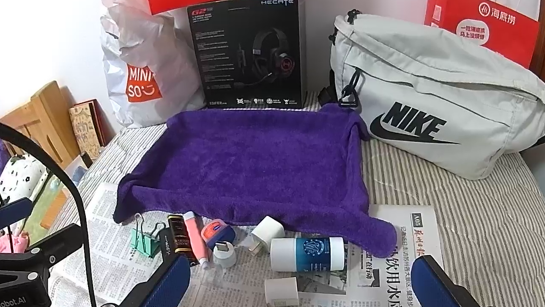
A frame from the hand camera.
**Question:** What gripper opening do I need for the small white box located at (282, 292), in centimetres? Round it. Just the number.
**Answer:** 3

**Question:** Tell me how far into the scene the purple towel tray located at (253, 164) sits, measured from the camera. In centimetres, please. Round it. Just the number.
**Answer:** 39

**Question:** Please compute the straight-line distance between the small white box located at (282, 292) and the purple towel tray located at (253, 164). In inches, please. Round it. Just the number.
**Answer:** 8

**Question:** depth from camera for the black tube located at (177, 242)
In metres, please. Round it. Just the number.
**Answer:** 0.28

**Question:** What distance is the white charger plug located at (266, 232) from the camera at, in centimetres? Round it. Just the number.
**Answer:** 28

